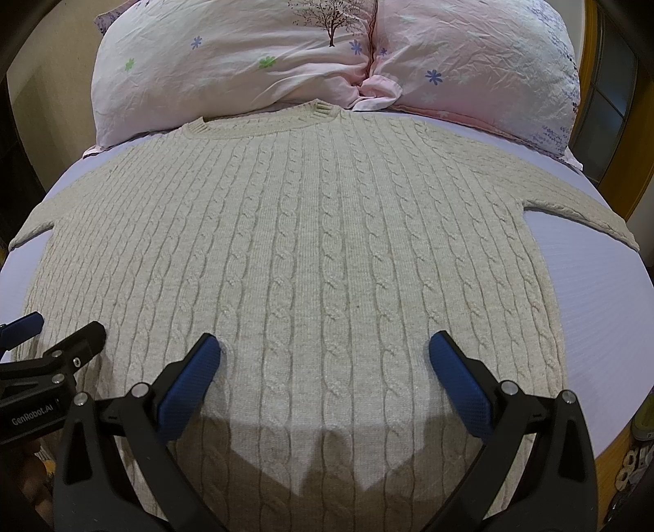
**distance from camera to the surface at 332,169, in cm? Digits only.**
20.4

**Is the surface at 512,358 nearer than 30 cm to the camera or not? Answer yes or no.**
Yes.

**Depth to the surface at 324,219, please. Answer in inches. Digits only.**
6.6

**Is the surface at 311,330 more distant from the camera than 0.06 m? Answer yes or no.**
Yes.

